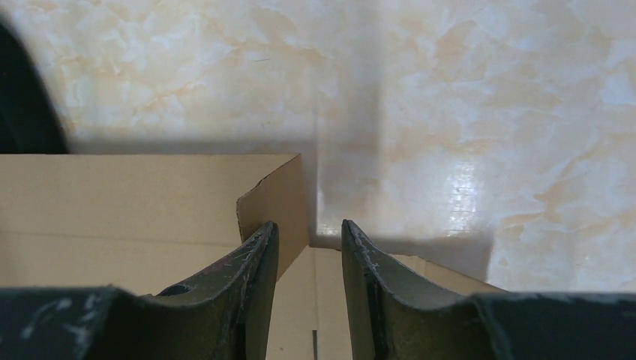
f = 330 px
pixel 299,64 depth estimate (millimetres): 186
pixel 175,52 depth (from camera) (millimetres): 200
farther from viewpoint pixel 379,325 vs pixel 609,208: pixel 609,208
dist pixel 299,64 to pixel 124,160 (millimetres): 121
